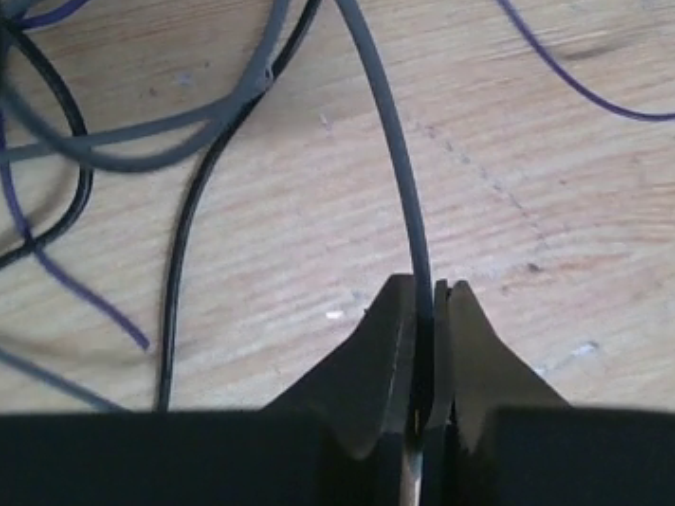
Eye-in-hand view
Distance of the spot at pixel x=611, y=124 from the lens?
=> 19.9 cm
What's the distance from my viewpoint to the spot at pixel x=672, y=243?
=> 22.9 cm
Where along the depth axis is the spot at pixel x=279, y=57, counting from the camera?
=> 16.1 cm
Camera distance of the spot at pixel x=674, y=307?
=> 24.2 cm
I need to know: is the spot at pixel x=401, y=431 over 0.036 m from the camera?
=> Yes
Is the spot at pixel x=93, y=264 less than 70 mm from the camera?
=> No
